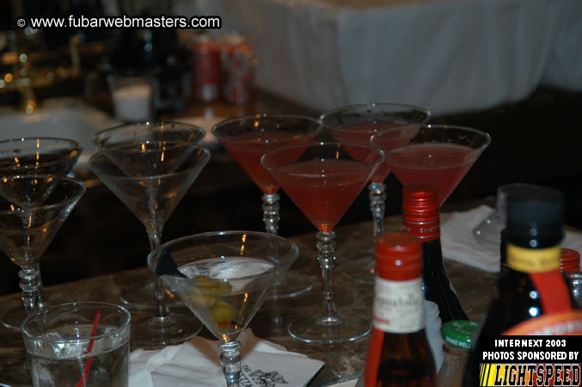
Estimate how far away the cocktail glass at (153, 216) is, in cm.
154.9
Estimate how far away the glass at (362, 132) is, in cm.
168.9
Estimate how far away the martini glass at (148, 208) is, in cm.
164.6
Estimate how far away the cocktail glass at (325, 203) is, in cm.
153.4
